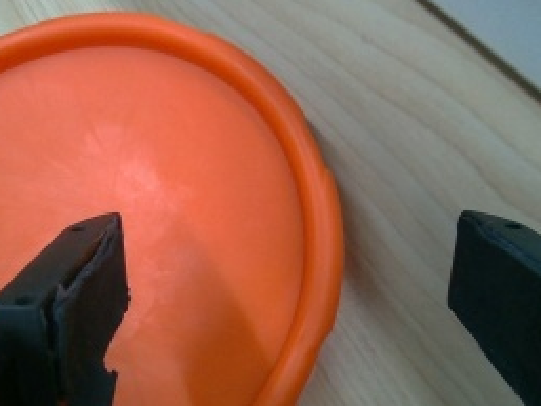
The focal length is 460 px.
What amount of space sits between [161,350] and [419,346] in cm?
6.5

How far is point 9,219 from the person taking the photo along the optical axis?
0.132m

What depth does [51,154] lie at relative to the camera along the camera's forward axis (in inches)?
5.54

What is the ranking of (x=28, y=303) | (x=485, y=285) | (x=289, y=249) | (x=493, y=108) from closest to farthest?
(x=28, y=303)
(x=485, y=285)
(x=289, y=249)
(x=493, y=108)

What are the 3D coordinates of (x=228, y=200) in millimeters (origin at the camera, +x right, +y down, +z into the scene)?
(-11, -1, 121)

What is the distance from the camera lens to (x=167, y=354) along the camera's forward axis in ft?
0.341

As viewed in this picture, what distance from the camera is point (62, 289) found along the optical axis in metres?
0.066

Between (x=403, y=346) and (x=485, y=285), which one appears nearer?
(x=485, y=285)

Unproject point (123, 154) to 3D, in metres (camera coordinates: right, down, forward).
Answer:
(-0.044, -0.015, 0.136)

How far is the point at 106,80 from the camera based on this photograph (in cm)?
15.0

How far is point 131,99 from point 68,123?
22 mm

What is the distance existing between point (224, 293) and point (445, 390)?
60 mm

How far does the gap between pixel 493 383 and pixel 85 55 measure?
159mm

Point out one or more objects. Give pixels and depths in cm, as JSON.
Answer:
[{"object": "plate", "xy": [55, 163], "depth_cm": 13.9}]

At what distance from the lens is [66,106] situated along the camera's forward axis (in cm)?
14.8

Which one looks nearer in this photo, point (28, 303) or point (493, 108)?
point (28, 303)

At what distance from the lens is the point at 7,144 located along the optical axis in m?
0.145

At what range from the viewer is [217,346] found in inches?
4.03
